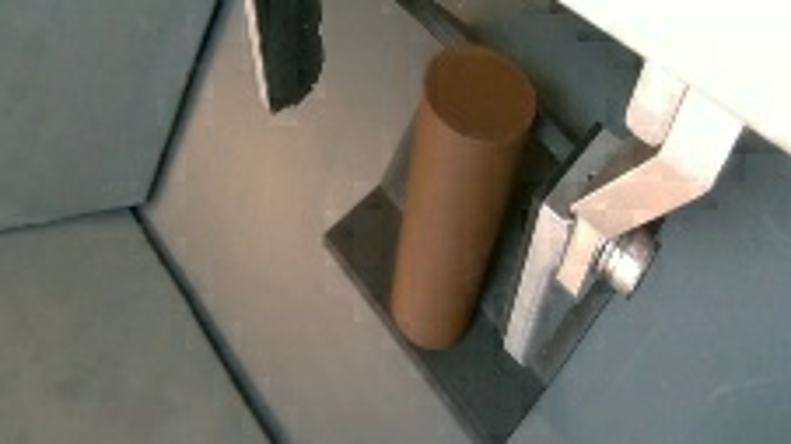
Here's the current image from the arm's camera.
the brown cylinder at (477, 113) width (real): 3.6 cm
depth to the brown cylinder at (477, 113): 18.7 cm
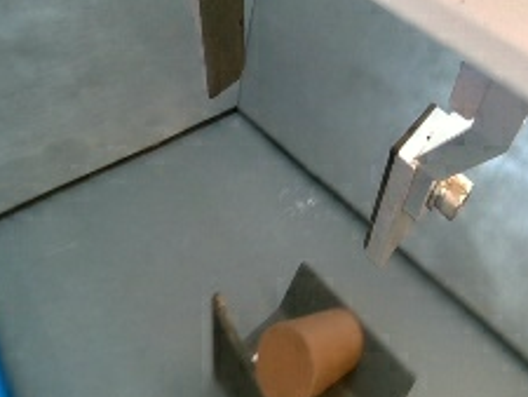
depth to the brown cylinder at (299, 360): 21.9 cm
